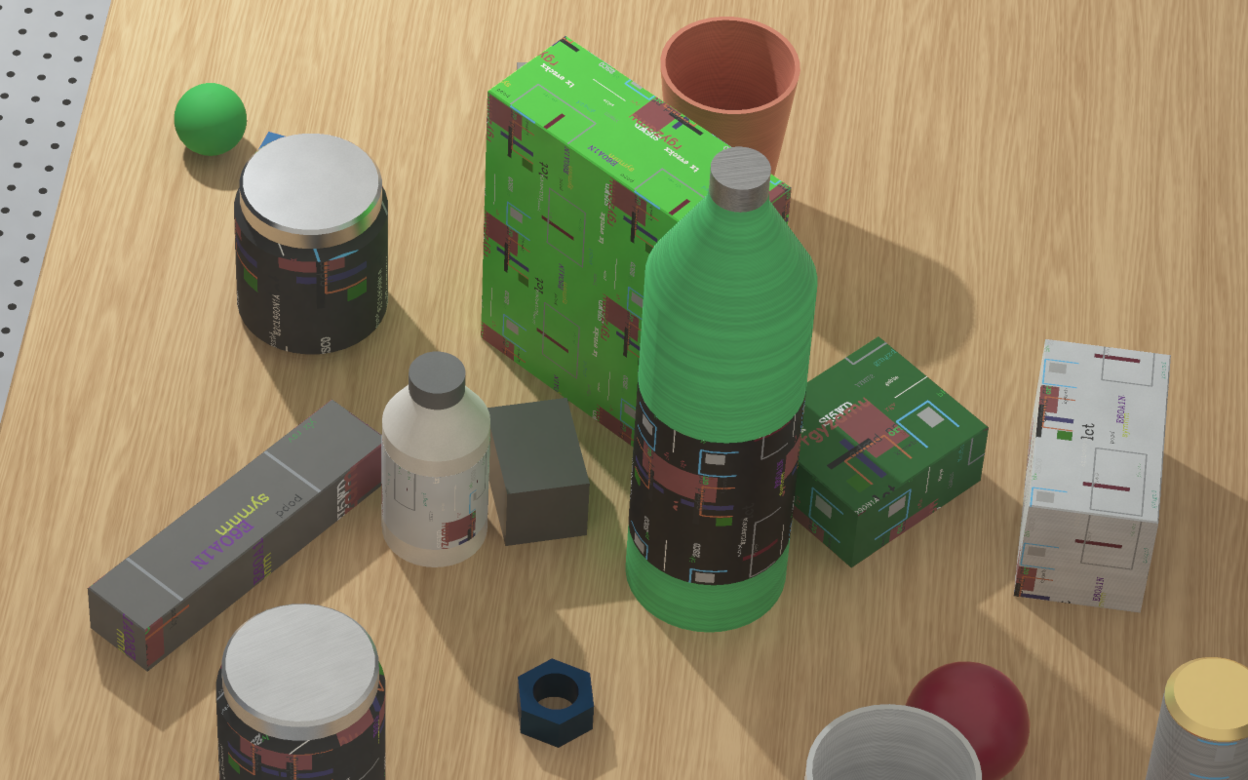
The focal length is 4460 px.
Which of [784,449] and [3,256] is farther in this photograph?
[3,256]

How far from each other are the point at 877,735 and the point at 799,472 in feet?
0.639

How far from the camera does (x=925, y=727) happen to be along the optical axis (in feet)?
7.495

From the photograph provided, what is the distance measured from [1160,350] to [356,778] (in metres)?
0.582

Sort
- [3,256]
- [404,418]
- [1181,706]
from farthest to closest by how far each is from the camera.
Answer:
1. [3,256]
2. [404,418]
3. [1181,706]

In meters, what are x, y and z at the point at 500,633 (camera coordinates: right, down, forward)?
(-0.066, 0.131, 2.401)

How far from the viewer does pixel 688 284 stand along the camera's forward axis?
223.2cm

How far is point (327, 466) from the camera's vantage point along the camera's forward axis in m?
2.428

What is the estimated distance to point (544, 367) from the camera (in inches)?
98.91

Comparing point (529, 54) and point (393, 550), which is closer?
point (393, 550)

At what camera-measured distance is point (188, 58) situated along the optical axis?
268.7cm

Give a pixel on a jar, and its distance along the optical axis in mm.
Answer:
(311, 244), 2460 mm

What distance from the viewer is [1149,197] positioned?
264.3cm

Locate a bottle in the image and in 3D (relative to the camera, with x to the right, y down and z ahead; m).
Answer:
(435, 465), at (-0.100, 0.040, 2.366)

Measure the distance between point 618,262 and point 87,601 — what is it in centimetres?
33.9

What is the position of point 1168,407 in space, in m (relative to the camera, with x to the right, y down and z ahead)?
(0.309, 0.010, 2.531)

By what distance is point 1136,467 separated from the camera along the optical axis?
239.7cm

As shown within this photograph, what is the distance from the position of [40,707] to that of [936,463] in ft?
1.647

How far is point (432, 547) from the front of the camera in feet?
7.929
